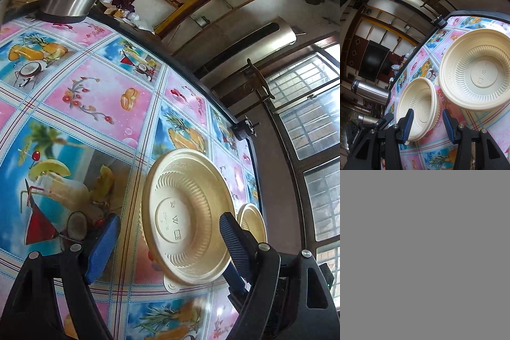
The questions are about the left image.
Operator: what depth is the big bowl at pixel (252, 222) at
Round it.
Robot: Looks like 28 centimetres.
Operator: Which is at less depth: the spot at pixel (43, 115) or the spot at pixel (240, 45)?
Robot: The spot at pixel (43, 115), by the look of it.
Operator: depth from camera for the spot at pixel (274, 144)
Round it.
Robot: Roughly 111 centimetres from the viewpoint.
